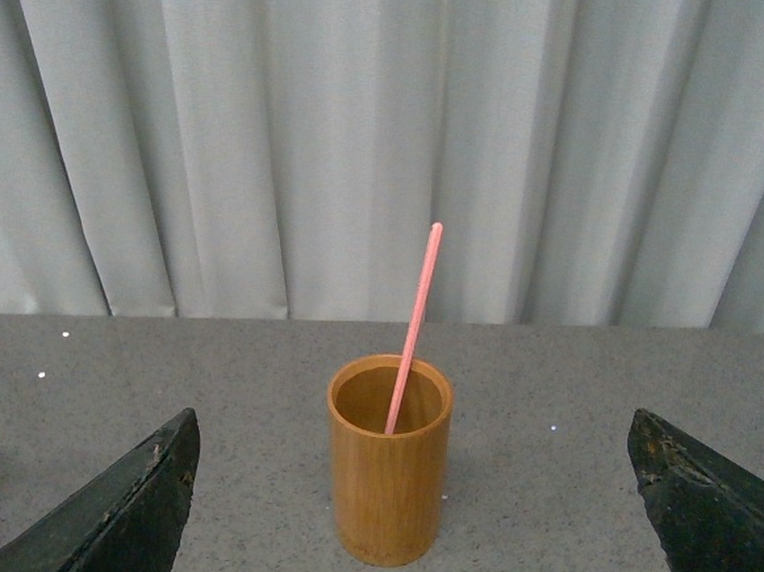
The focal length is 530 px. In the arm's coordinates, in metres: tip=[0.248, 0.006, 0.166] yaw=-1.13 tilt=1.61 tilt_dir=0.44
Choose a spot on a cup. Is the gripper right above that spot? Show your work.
Cup: at (388, 476)
Where the gripper would land: below the image
Offset right in the image: about 0.004 m
Offset up in the image: about 0.160 m
Image right, in the arm's axes = (cos(yaw), sin(yaw)) = (cos(-1.13), sin(-1.13)) = (0.427, -0.904)
Image up, in the arm's axes = (-sin(yaw), cos(yaw)) = (0.904, 0.427)
Move = offset right * image right + offset up * image up = 0.004 * (0.427, -0.904) + 0.160 * (0.904, 0.427) = (0.146, 0.065) m
New position = tip + move = (0.248, 0.006) + (0.146, 0.065) = (0.394, 0.071) m
Distance to move = sqrt(0.146^2 + 0.065^2) = 0.160 m
Lined up (within 0.02 m)? 0.160 >= 0.02, so no
